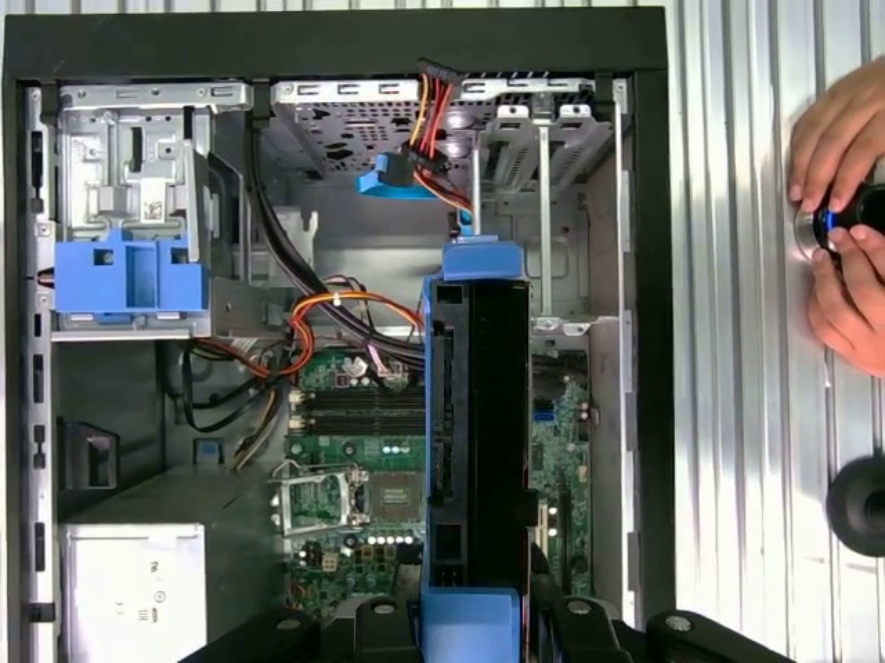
Prompt: If x increases rightward in the image, is the image x of the blue plastic caddy minus the image x of the disk positive or negative?
Response: negative

Prompt: From the camera's spot, on which side of the disk should I tell someone to look for the blue plastic caddy, left or right?
Response: left

Prompt: If you rotated this photo by 180 degrees, would the blue plastic caddy be the lower of the two, compared with the disk?
Response: yes

